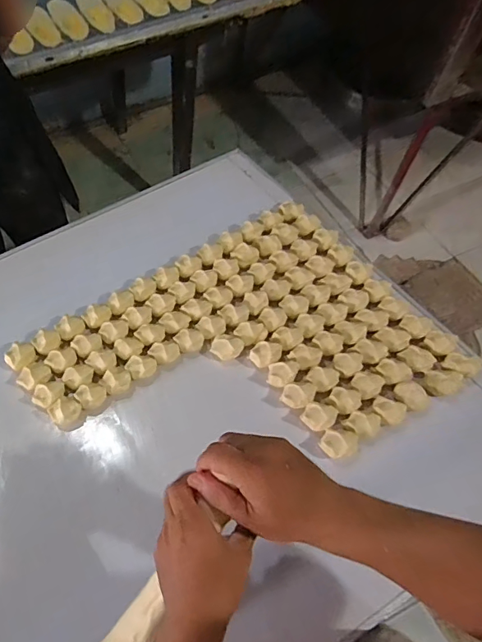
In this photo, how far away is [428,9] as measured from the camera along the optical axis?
1897 mm

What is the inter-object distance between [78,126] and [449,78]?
148.9cm

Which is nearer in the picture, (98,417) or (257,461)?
(257,461)

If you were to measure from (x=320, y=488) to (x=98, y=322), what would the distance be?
0.472 m

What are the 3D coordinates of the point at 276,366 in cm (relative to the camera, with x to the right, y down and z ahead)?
(4.8, 7.1, 69.7)

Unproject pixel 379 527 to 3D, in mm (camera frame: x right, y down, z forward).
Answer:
(112, 172, 385)

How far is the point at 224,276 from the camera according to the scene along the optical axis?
804 mm

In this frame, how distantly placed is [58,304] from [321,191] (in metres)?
1.645

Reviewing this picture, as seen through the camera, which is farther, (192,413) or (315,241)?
(315,241)

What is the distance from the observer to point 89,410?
0.642m

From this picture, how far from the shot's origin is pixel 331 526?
38.0cm

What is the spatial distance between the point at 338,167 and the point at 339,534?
2.150m

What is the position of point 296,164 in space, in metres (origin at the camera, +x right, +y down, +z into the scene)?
(0.243, -0.735, 2.396)

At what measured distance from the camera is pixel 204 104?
2.355m

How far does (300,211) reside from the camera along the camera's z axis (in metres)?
0.901

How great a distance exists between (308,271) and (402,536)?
1.630 ft

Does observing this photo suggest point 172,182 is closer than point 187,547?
No

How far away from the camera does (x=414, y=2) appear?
191.6cm

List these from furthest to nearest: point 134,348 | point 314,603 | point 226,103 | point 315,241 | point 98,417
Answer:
point 226,103, point 315,241, point 134,348, point 98,417, point 314,603

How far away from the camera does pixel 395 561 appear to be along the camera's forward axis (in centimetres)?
37.1

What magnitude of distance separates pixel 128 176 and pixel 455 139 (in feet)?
4.796

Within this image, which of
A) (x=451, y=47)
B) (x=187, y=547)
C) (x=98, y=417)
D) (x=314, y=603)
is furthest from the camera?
(x=451, y=47)

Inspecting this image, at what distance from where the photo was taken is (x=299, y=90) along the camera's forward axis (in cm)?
266.3
